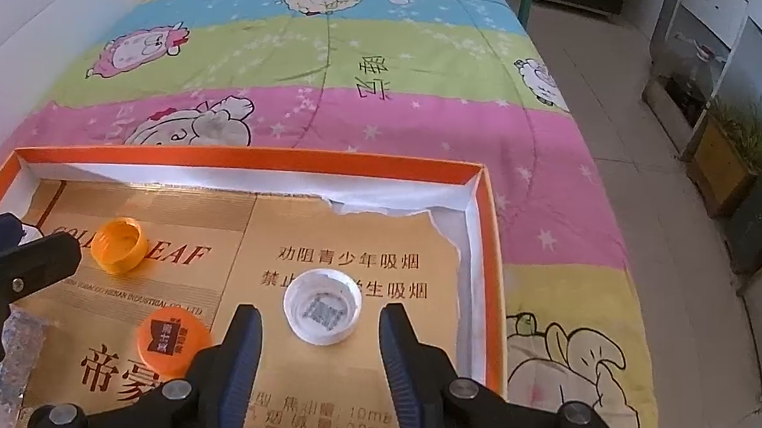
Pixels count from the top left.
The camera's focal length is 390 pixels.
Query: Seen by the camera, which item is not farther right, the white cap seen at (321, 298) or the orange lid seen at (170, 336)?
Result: the orange lid
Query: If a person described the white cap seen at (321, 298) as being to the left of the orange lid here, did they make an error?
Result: yes
